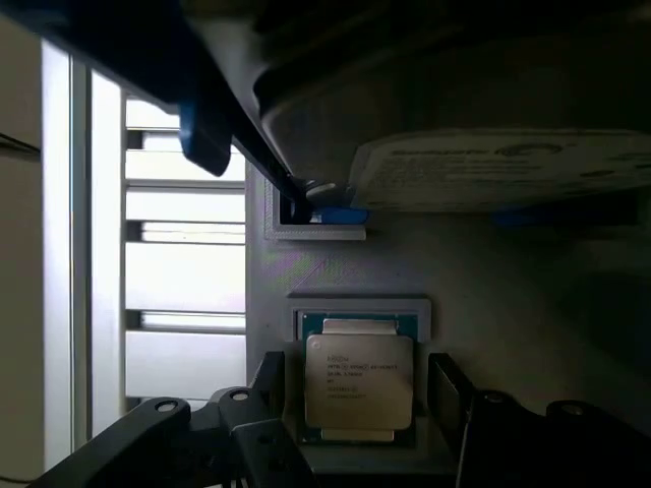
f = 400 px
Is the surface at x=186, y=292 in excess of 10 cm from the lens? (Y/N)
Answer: Y
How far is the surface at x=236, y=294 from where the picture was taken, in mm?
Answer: I'd estimate 172 mm.
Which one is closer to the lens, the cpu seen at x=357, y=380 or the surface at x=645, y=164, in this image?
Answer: That would be the surface at x=645, y=164.
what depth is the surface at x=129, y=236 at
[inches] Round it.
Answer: The depth is 7 in.
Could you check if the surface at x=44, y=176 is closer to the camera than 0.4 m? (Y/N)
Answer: Y
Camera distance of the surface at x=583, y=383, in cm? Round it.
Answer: About 16 cm.
